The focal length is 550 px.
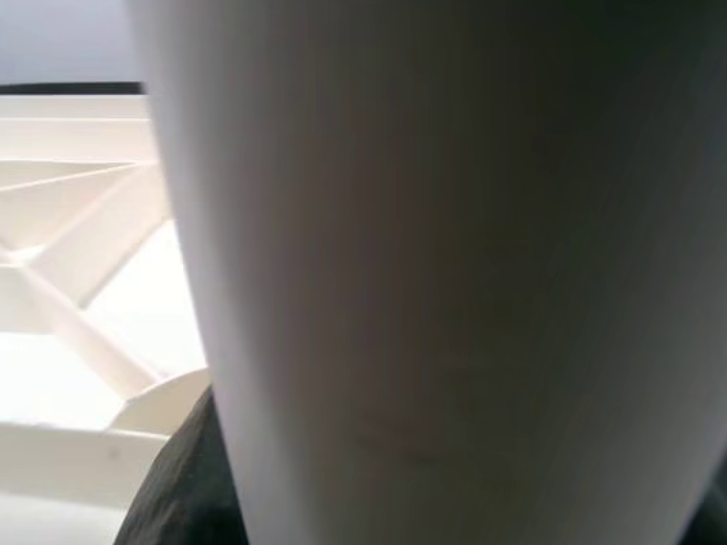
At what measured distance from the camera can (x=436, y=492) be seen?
0.06 metres

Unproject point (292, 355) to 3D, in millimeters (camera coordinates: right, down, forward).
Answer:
(-8, 9, 62)

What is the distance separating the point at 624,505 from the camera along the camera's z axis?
0.203 feet

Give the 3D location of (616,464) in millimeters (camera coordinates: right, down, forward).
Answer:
(28, 21, 60)

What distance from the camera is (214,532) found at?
0.06 m

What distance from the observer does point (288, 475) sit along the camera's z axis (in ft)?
0.21

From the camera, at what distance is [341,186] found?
2.09 inches

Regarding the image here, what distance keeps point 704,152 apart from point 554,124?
0.052 ft

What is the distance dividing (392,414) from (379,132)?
2.9 centimetres

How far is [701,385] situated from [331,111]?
51mm

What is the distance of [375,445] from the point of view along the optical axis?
60 mm

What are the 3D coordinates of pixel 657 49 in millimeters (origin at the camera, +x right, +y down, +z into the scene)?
(25, -19, 48)

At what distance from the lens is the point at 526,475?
0.06 metres

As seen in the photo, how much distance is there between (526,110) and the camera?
1.89 inches

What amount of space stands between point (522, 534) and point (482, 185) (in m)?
0.04

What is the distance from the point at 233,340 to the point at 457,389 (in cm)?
2.8

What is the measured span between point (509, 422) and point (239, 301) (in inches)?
1.28

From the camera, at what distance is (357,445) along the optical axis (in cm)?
6.0
